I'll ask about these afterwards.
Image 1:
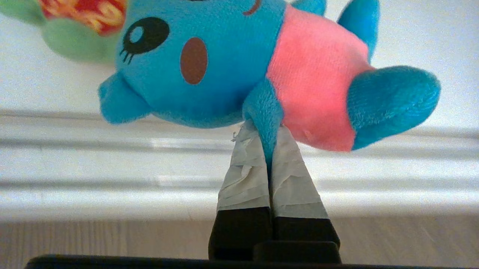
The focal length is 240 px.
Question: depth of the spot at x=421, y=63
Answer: 363 millimetres

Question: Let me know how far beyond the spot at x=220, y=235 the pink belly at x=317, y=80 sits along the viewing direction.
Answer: 41 millimetres

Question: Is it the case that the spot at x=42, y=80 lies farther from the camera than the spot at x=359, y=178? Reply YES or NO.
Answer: NO

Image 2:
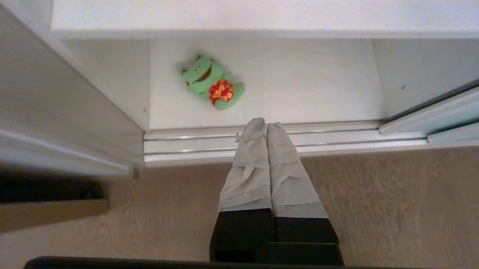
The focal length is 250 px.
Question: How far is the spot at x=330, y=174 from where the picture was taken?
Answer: 852 millimetres

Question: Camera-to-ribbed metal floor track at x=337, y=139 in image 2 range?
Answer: 813 millimetres

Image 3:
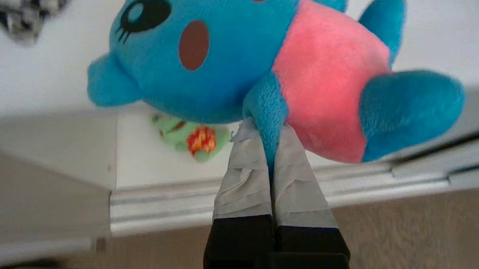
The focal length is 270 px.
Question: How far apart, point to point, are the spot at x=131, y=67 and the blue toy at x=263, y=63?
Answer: 57 millimetres

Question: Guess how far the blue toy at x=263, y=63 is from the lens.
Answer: 118 millimetres

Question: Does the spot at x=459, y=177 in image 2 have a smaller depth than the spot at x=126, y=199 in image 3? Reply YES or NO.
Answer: NO

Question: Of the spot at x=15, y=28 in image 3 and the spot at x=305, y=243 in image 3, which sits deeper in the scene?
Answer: the spot at x=15, y=28 in image 3

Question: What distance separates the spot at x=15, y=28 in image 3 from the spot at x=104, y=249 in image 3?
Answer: 605 millimetres

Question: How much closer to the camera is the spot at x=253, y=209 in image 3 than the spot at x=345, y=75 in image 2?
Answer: 775 millimetres

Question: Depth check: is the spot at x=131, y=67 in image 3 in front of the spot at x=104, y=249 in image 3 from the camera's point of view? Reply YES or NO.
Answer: YES

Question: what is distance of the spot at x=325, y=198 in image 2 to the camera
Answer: 831 millimetres

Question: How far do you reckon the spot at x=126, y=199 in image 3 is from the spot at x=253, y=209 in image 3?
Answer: 672 millimetres

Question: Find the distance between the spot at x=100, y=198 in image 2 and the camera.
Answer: 738 millimetres

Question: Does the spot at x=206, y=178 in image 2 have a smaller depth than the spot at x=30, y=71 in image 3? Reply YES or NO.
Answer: NO

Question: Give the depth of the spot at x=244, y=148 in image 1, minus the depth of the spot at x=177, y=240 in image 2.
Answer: -637 millimetres

